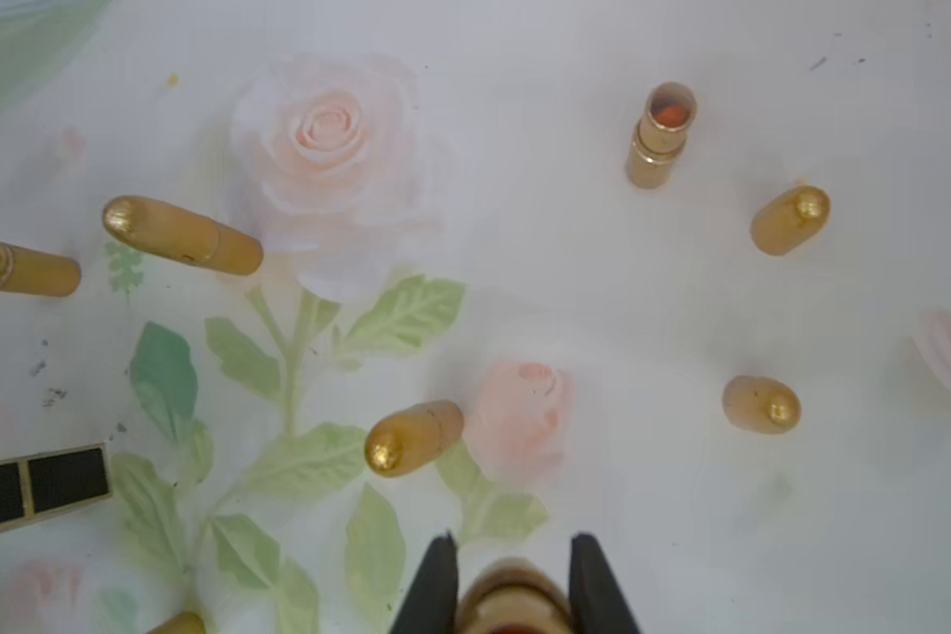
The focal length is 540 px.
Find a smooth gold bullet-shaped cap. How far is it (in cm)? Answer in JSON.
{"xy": [156, 228], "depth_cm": 19.1}
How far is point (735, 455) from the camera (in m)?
0.214
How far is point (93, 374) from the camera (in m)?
0.252
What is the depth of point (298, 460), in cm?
23.4
